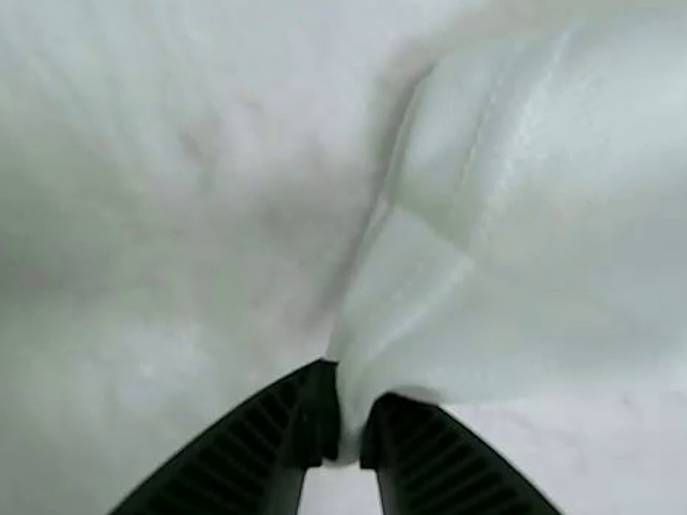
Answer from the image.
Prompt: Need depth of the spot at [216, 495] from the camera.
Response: The camera is 94 mm from the spot at [216, 495].

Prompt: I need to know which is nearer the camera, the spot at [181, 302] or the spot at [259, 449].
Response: It's the spot at [259, 449].

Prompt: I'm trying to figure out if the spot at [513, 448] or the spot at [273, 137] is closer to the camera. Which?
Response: I'd say the spot at [273, 137].

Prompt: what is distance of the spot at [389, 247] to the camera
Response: Roughly 133 mm.

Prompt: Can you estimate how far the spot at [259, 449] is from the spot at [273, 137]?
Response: Straight line: 51 mm.

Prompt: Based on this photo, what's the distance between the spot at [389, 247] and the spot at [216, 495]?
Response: roughly 60 mm

